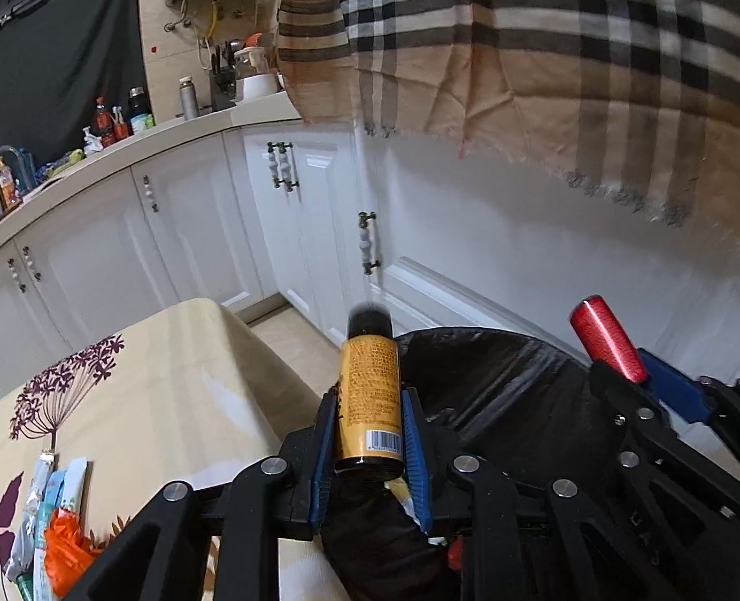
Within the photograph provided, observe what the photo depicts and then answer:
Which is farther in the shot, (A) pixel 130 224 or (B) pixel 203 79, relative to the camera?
(B) pixel 203 79

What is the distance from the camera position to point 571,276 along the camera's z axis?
30.1cm

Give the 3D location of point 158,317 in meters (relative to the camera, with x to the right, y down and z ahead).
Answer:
(-0.193, 0.012, 0.254)

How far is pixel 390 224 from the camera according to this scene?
515 millimetres

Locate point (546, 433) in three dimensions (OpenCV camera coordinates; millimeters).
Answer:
(174, 128, 270)

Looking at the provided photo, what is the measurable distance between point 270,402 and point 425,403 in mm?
163

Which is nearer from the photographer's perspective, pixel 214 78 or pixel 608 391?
pixel 608 391

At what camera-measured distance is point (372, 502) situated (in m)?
0.256

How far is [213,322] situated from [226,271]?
89.5 cm

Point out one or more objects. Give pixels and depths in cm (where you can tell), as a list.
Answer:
- black cap [370, 323]: 13.3 cm
- floral cream tablecloth [161, 391]: 18.4 cm
- orange plastic scrap [62, 546]

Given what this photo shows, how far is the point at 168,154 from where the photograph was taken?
2.433 ft

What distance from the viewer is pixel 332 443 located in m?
0.093

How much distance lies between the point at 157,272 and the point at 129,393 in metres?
0.868

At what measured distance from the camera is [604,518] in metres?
0.048

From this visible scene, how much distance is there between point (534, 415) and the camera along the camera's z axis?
11.04 inches

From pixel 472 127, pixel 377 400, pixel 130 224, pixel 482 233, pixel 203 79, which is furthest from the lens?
pixel 203 79

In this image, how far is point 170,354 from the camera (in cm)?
21.3

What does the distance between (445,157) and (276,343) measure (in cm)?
90.6
